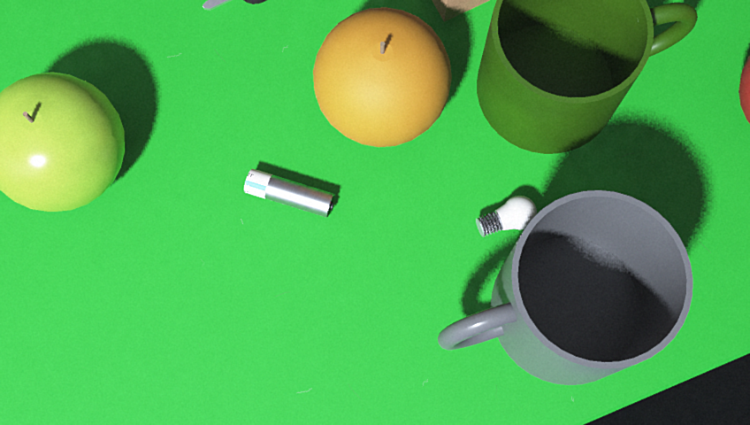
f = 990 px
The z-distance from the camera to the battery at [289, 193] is fifty-six centimetres.
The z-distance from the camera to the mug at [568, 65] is fifty-nine centimetres.
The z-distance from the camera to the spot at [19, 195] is fifty-two centimetres.
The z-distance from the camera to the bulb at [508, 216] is fifty-five centimetres.
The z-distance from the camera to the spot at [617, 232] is fifty-two centimetres.
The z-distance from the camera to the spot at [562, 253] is fifty-six centimetres.
